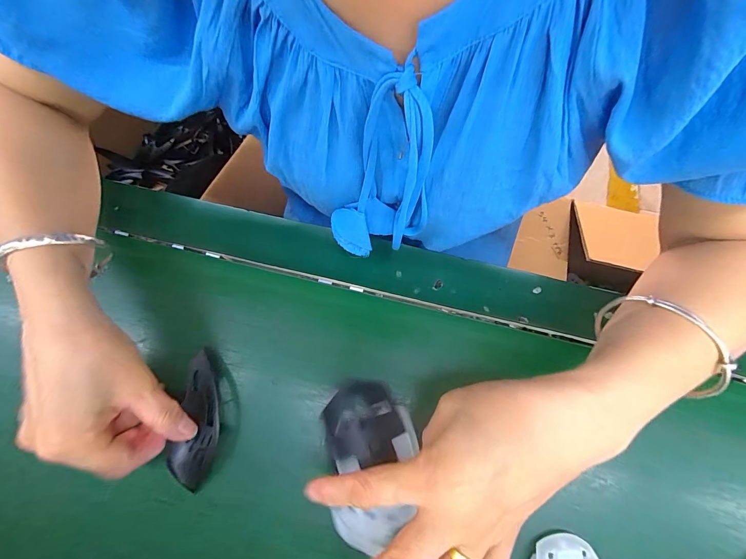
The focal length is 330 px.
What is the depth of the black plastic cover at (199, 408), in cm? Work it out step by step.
Endpoints: (215, 355), (181, 486)
True size ≈ 10.4 cm
Size in the image = √((215 - 181)² + (486 - 355)²) = 135 px
Depth = focal length · true size / size in the image = 330 · 10.4 / 135 = 25.4 cm
